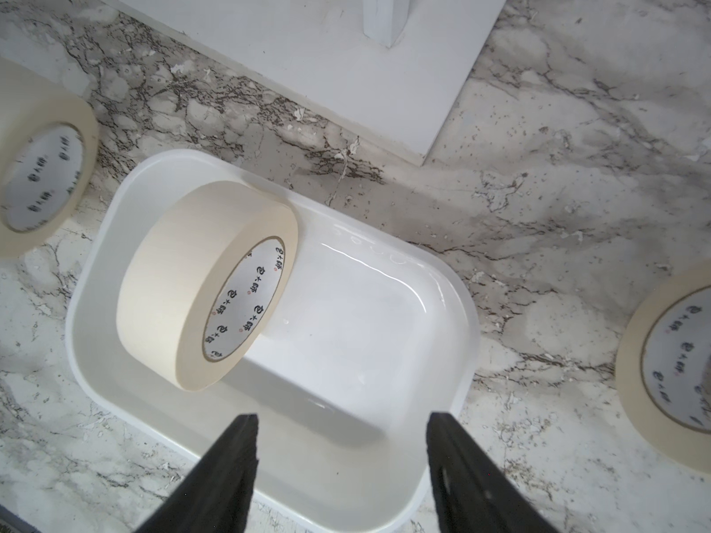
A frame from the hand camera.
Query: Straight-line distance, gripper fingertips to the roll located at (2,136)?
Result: 25.3 cm.
